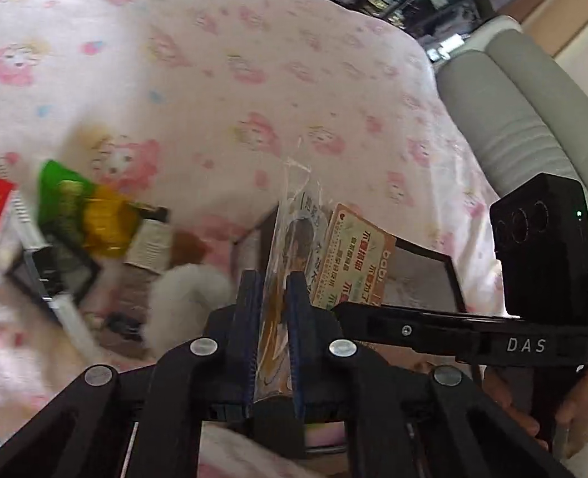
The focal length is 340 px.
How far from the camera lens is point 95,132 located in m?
0.314

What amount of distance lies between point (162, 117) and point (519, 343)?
40.7cm

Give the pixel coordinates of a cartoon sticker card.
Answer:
(300, 232)

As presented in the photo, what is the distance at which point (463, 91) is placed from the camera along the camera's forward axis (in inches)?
45.49

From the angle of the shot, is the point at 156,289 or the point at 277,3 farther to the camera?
the point at 277,3

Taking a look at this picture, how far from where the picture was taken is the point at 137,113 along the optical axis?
348 mm

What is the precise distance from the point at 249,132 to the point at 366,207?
0.227 metres

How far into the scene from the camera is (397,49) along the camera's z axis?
100.1cm

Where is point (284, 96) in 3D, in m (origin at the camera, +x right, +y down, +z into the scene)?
(-0.015, -0.258, 0.584)

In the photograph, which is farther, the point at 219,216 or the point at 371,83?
the point at 371,83

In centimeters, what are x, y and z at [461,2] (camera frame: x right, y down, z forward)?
(109.1, -141.3, 156.1)

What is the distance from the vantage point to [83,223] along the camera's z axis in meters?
0.279

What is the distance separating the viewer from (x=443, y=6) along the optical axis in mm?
1609

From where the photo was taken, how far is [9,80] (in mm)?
255

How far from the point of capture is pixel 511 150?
0.946 m

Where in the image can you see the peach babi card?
(358,255)

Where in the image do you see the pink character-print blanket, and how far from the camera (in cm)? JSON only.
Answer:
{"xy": [94, 43], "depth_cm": 33.0}

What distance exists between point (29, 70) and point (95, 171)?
166 millimetres

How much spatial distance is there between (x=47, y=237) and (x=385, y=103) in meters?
0.801

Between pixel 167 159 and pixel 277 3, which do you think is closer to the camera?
pixel 167 159
